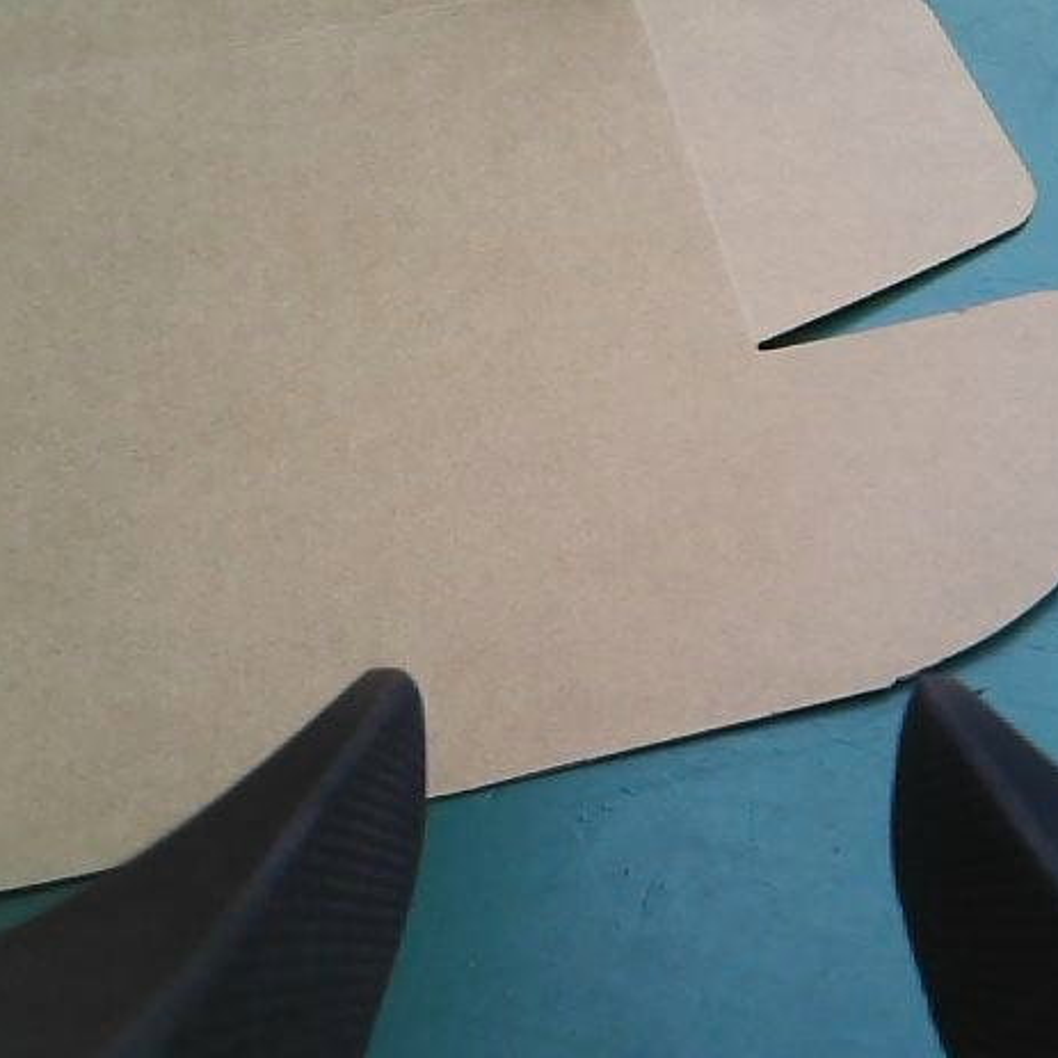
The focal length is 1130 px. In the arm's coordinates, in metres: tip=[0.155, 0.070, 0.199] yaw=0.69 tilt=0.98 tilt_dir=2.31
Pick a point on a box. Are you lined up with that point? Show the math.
Box: pixel (375, 373)
Where the gripper would land if lowered vertically: (689, 981)
Gap right in the picture ~ -0.085 m
Gap up in the picture ~ 0.153 m
Picture right, in the arm's axes = (cos(yaw), sin(yaw)) = (cos(0.69), sin(0.69)) = (0.771, 0.637)
Picture up, in the arm's axes = (-sin(yaw), cos(yaw)) = (-0.637, 0.771)
Move = gap right * picture right + gap up * picture up = -0.085 * (0.771, 0.637) + 0.153 * (-0.637, 0.771) = (-0.163, 0.064) m
Goal = tip + move = (0.155, 0.070) + (-0.163, 0.064) = (-0.008, 0.134) m
Length of the move = sqrt((-0.163)**2 + 0.064**2) = 0.175 m
Lined up (within 0.02 m)? 0.175 >= 0.02, so no
